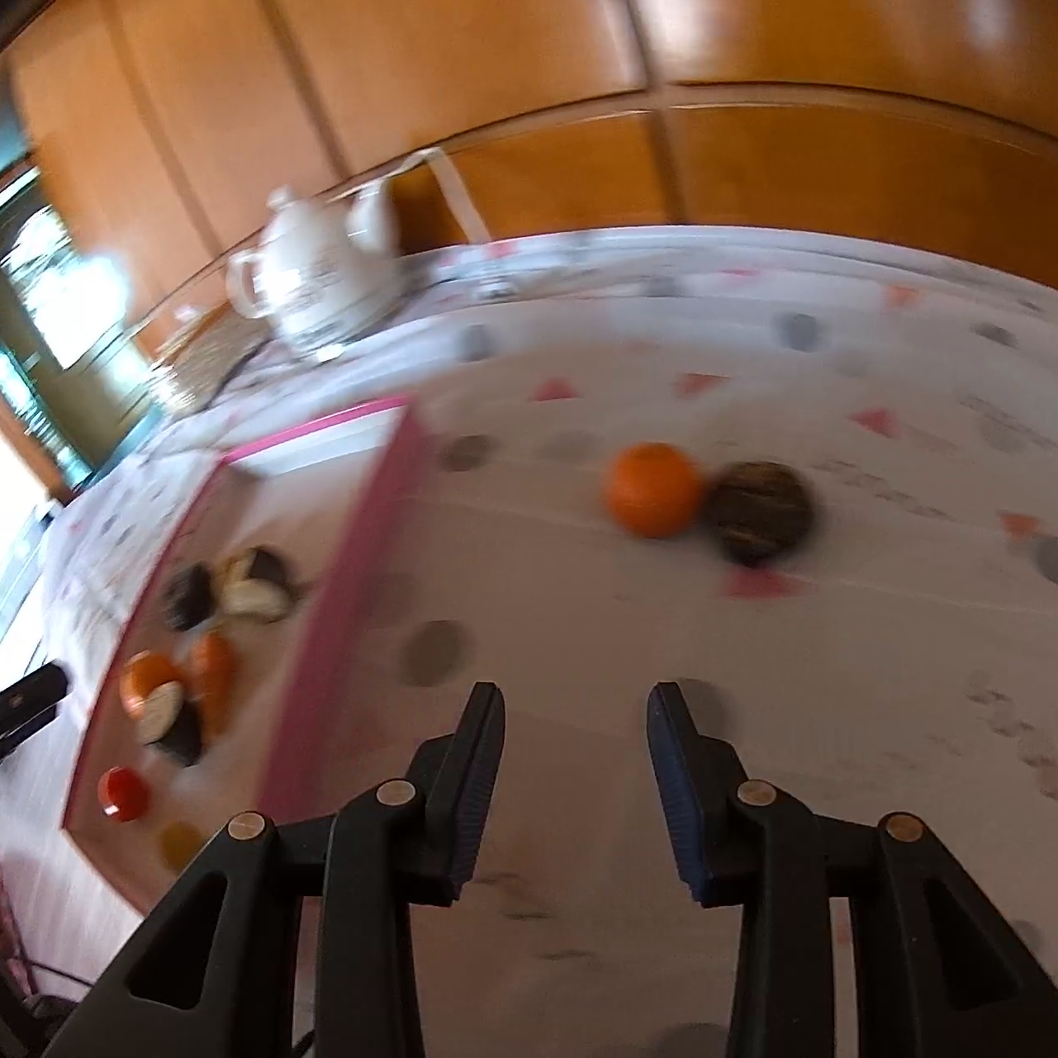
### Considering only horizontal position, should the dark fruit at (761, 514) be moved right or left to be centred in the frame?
left

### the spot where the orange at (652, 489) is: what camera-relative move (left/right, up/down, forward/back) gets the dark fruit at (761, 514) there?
left by 0.040 metres / up by 0.010 metres / forward by 0.011 metres

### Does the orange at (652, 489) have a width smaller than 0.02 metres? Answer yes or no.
no

